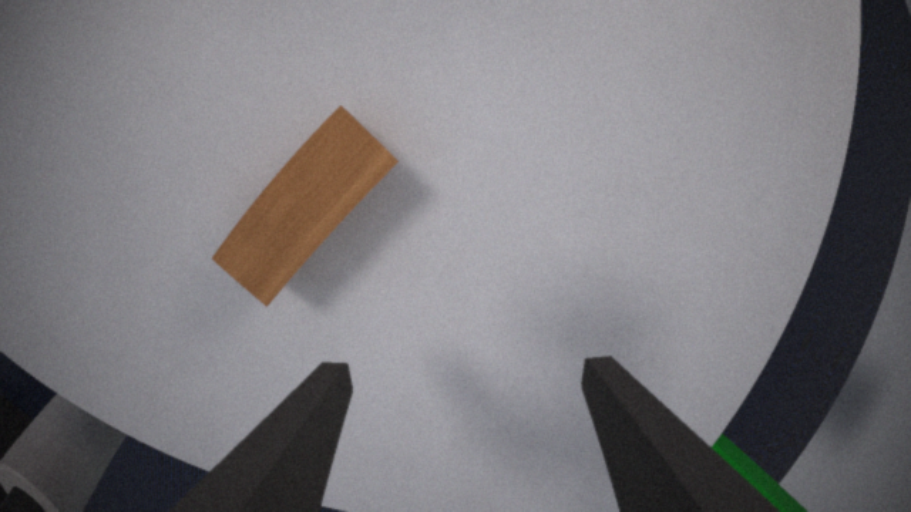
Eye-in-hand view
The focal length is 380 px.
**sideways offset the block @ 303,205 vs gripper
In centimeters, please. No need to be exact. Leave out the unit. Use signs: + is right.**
-5

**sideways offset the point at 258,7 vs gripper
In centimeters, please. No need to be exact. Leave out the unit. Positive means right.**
-8

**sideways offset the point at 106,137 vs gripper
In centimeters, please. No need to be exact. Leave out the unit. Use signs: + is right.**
-15

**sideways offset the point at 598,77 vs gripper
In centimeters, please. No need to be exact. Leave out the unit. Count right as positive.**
6

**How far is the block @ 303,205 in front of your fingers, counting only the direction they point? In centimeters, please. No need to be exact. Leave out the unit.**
3

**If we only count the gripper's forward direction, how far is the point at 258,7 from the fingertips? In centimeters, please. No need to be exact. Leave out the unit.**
5

